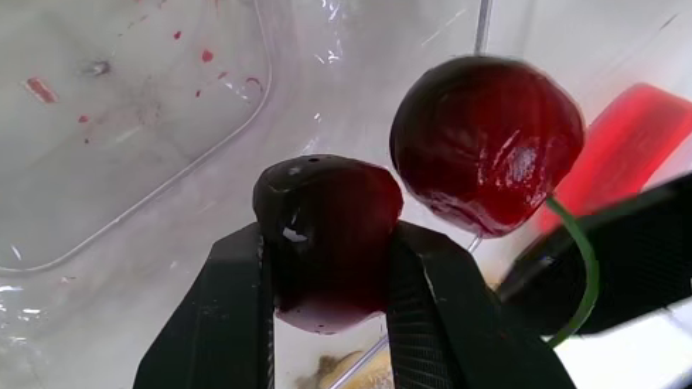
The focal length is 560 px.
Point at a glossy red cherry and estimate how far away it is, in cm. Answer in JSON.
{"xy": [487, 132], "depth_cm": 8.8}
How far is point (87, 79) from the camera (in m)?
0.132
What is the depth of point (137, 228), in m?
0.168
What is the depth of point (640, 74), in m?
0.464
